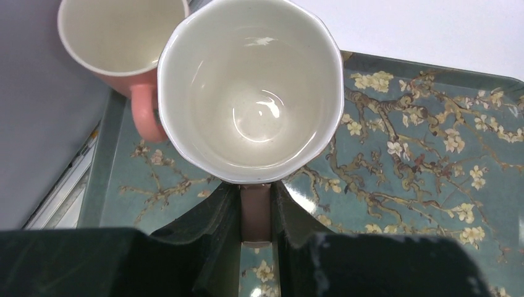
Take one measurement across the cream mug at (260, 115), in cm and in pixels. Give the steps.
True size ≈ 7.8 cm
Edges: (162, 53), (319, 153)
Apparent size = √((319 - 162)² + (153 - 53)²) = 186 px
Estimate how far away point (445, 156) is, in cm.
27.7
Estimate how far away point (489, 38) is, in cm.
30.7
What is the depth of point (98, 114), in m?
0.274
